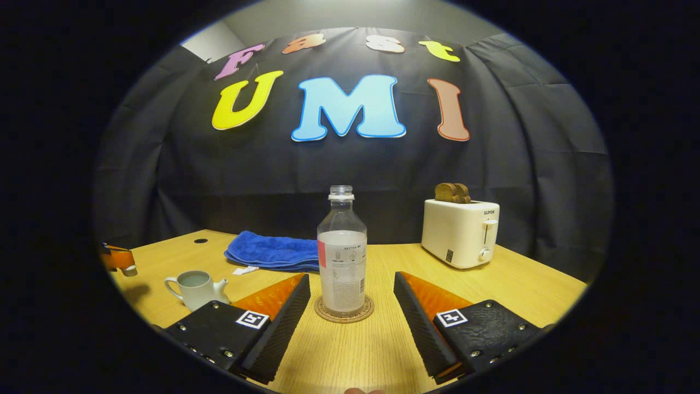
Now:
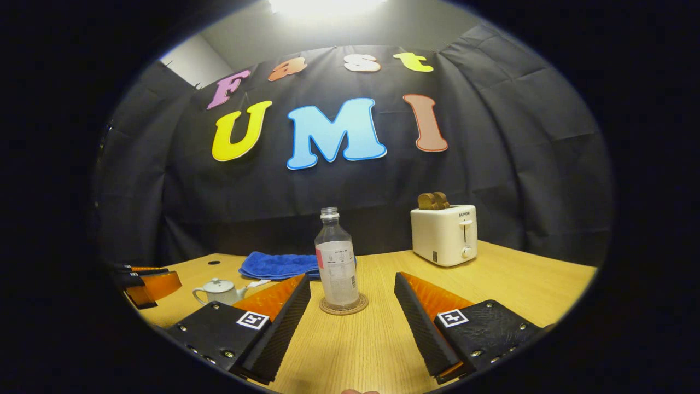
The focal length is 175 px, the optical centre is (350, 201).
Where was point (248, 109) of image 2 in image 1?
[256, 79]
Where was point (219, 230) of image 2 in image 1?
[210, 205]
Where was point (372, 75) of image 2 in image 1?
[395, 56]
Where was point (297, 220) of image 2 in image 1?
[297, 198]
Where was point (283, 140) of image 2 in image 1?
[290, 110]
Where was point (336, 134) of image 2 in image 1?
[351, 108]
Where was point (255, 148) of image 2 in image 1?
[258, 117]
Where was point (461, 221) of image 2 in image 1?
[485, 220]
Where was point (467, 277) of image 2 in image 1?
[481, 282]
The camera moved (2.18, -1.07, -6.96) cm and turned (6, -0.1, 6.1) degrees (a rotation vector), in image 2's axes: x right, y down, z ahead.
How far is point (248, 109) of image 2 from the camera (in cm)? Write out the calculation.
In image 1: (256, 79)
Lens distortion: too large to triangulate
Estimated depth ~ 63.8 cm
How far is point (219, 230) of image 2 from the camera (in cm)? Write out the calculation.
In image 1: (210, 205)
Lens distortion: too large to triangulate
Estimated depth ~ 61.9 cm
